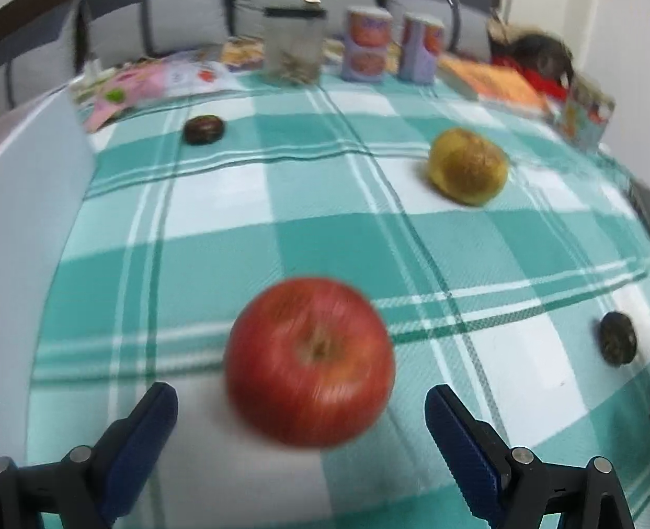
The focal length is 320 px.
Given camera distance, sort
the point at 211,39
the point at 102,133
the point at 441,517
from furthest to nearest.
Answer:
the point at 211,39 > the point at 102,133 > the point at 441,517

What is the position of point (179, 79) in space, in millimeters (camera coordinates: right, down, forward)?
(-182, -249, 343)

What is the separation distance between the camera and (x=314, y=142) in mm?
288

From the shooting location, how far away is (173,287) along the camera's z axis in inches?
6.90

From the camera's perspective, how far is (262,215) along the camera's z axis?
0.22m

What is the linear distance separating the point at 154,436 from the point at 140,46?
49.66 inches

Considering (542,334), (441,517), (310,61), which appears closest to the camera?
(441,517)

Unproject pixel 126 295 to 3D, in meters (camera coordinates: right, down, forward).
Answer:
(-0.120, 0.017, 0.169)

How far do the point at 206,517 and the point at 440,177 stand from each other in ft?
0.87

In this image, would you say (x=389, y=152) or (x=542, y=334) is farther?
(x=389, y=152)

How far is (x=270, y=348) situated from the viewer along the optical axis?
0.10 m

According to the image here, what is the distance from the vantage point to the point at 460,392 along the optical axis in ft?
0.48

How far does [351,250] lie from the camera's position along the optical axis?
0.20 meters

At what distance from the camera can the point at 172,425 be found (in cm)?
9.6

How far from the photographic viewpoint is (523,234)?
0.764ft

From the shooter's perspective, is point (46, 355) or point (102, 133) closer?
point (46, 355)

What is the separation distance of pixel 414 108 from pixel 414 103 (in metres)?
0.02

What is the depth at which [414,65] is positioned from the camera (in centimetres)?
42.4

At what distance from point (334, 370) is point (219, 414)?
70 mm

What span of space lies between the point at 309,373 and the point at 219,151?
0.796 feet

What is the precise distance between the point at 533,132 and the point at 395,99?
0.763 feet

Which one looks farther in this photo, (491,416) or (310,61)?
(310,61)

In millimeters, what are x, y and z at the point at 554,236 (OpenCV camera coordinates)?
(208, -31, 238)
